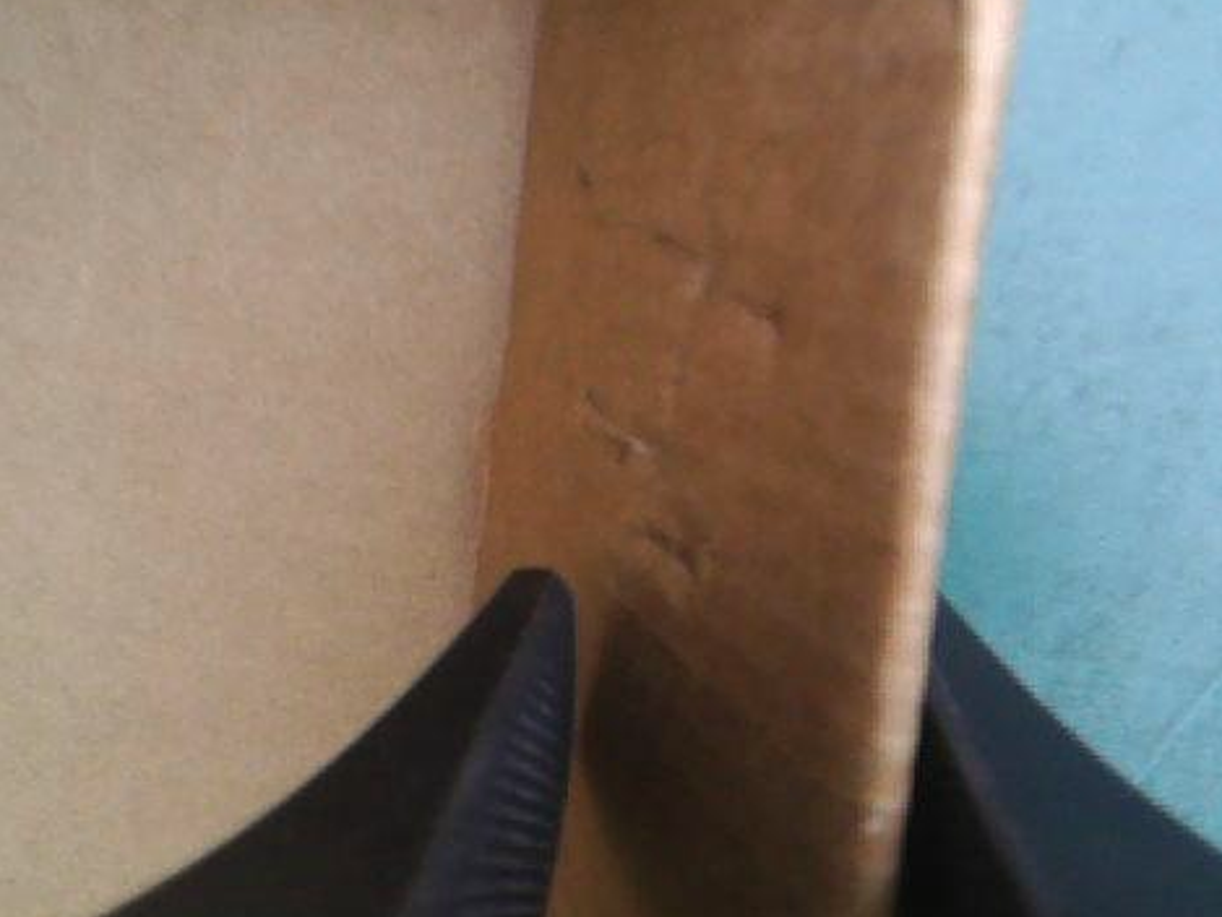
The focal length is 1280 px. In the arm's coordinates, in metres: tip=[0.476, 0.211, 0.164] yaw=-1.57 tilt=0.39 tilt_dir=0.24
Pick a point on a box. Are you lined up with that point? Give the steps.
Box: at (324, 282)
Going straight down, the gripper lands at: (751, 551)
Offset right in the image ≈ -0.065 m
Offset up in the image ≈ 0.039 m
Image right, in the arm's axes = (cos(yaw), sin(yaw)) = (cos(-1.57), sin(-1.57)) = (0.001, -1.000)
Image up, in the arm's axes = (-sin(yaw), cos(yaw)) = (1.000, 0.001)
Move = offset right · image right + offset up · image up = -0.065 · (0.001, -1.000) + 0.039 · (1.000, 0.001) = (0.039, 0.065) m
Goal = tip + move = (0.476, 0.211) + (0.039, 0.065) = (0.515, 0.276) m
Distance to move = √(0.039² + 0.065²) = 0.076 m
Lined up (within 0.02 m)? 0.076 ≥ 0.02, so no
